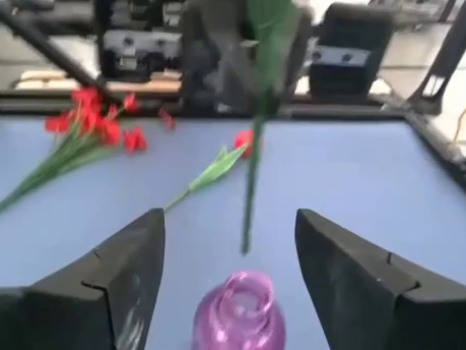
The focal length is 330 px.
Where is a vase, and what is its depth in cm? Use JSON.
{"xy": [235, 314], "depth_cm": 18.9}
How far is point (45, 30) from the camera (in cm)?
76.9
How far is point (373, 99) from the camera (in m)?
0.606
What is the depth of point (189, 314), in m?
0.303
